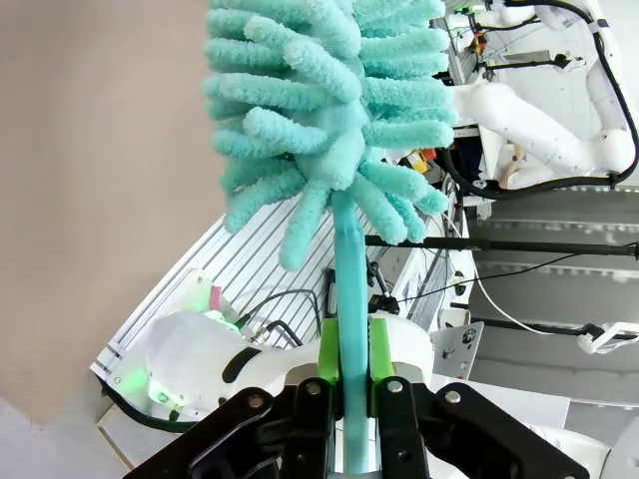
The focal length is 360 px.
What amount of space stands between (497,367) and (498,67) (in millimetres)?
2283

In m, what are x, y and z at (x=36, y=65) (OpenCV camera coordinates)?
(-0.273, -0.173, 0.238)

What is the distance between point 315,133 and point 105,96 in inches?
12.43

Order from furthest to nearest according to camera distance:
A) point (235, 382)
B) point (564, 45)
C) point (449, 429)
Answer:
point (564, 45), point (235, 382), point (449, 429)

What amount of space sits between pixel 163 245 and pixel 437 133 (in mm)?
347

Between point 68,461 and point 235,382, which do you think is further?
point 68,461

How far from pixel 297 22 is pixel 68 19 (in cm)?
33.2

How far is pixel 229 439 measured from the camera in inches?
3.70

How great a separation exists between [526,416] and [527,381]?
2333 millimetres

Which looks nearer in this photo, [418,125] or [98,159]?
[418,125]

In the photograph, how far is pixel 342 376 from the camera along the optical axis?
0.124 meters

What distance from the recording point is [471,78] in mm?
1924

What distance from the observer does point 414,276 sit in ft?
3.360

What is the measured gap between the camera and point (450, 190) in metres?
1.231

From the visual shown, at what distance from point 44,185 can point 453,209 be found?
1.253 meters

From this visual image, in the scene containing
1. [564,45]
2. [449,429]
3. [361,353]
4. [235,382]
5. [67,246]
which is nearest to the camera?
[449,429]

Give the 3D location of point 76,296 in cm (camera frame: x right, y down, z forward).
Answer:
(-24.3, 5.1, 30.1)

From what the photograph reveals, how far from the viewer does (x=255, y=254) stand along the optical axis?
2.214ft

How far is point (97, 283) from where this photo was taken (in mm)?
319

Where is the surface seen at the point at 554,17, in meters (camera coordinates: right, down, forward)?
(0.602, -0.587, 0.658)

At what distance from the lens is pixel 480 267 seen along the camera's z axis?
3.344 m

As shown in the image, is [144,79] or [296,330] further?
[296,330]

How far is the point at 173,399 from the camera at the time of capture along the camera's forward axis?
18.52 inches
